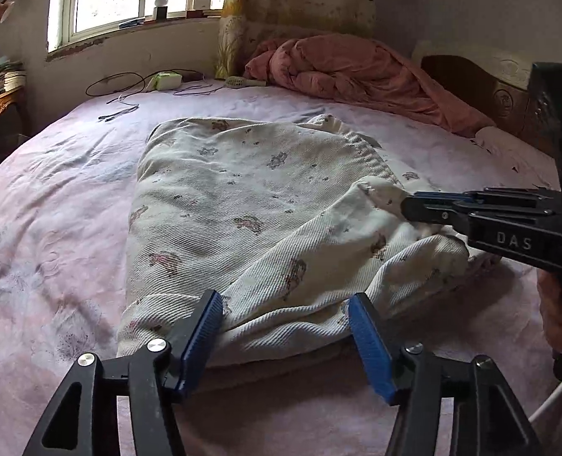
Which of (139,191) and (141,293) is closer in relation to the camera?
(141,293)

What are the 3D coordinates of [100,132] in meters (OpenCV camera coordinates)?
(-0.415, -0.221, 0.458)

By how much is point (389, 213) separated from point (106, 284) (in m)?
0.229

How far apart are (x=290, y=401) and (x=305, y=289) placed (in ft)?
0.215

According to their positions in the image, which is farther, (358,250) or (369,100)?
(369,100)

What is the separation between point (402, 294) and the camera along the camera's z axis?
5.45 inches

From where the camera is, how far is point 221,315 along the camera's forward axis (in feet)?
0.374

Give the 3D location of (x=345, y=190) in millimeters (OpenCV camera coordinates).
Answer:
(56, -33, 222)

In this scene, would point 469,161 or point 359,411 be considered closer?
point 359,411

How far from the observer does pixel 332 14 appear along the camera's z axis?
0.972m

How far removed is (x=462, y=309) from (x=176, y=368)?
0.223m

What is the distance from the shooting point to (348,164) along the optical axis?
0.239 meters

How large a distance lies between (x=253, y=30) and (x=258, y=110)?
700 millimetres

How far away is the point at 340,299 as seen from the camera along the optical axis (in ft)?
0.462

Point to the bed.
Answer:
(34, 201)

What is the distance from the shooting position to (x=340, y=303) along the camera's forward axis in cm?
14.1

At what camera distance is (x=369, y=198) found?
0.194 metres

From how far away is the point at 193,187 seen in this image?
18.9cm
